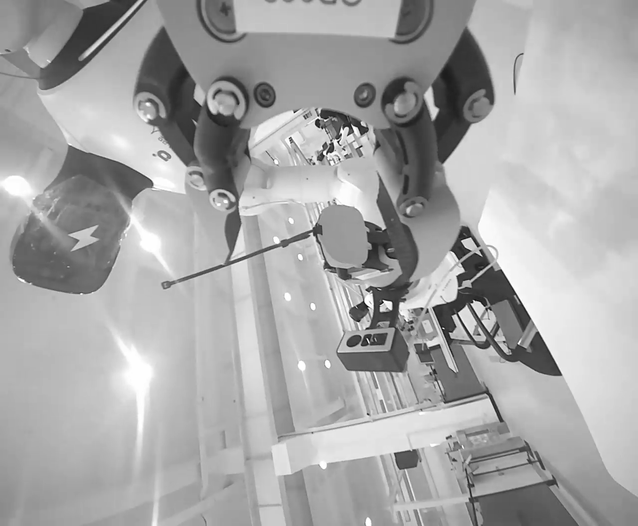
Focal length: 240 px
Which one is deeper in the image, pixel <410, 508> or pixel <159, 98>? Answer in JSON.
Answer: {"result": "pixel <410, 508>"}
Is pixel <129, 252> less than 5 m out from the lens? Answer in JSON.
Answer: {"result": true}
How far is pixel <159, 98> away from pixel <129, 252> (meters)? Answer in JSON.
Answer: {"result_m": 4.14}
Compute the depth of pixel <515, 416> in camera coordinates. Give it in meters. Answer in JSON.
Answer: {"result_m": 3.21}
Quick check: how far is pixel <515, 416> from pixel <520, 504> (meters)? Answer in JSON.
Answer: {"result_m": 1.13}
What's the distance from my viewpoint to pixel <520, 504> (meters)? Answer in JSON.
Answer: {"result_m": 2.39}
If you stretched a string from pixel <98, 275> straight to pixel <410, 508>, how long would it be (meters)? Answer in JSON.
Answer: {"result_m": 5.77}
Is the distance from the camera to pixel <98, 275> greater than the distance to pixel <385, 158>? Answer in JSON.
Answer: {"result": true}
